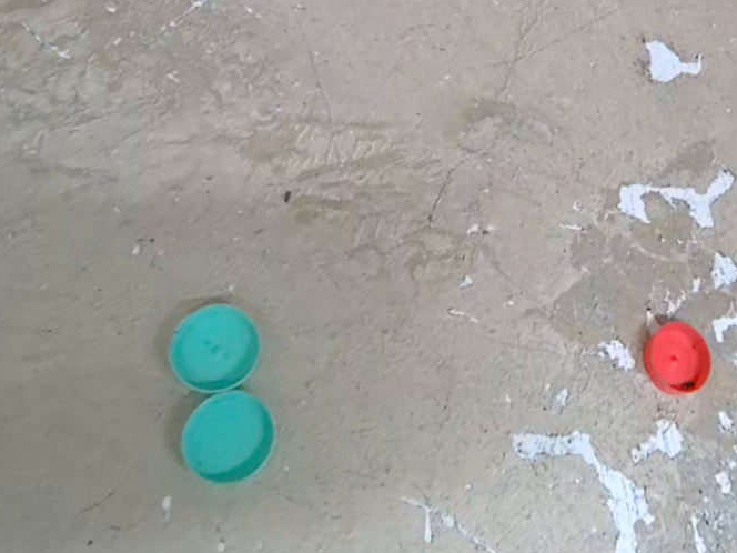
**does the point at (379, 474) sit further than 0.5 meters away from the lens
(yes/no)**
No

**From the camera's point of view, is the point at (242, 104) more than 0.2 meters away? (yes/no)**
Yes

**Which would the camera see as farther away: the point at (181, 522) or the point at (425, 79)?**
The more distant is the point at (425, 79).

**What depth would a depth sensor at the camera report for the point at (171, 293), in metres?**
0.274 meters, roughly.

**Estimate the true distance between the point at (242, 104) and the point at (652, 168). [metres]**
About 0.167 meters.

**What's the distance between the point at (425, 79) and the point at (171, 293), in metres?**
roughly 0.120 meters

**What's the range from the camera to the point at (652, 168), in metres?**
About 0.307 meters from the camera.

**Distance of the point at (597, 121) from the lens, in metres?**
About 0.310 meters.

